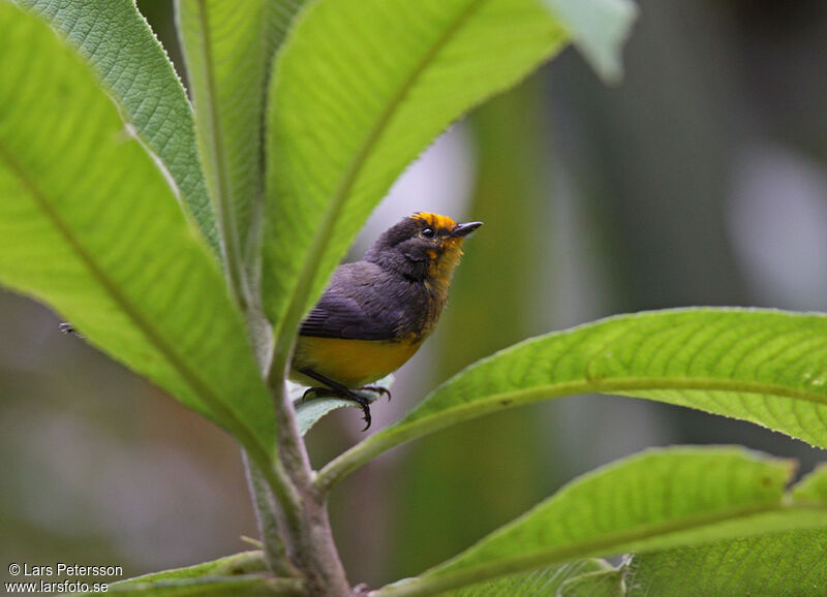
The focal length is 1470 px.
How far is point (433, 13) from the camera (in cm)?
46.8
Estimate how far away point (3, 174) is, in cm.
46.2
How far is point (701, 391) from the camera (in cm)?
52.9
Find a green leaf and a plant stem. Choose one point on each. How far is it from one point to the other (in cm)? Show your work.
Green leaf: at (212, 579), depth: about 49.0 cm
Plant stem: at (312, 507), depth: about 50.6 cm
Gap across the image: about 3.9 cm
Depth gap = 50.6 - 49.0 = 1.6 cm
Straight-line distance = sqrt(gap across the image^2 + depth gap^2) = sqrt(3.9^2 + 1.6^2) = 4.2 cm
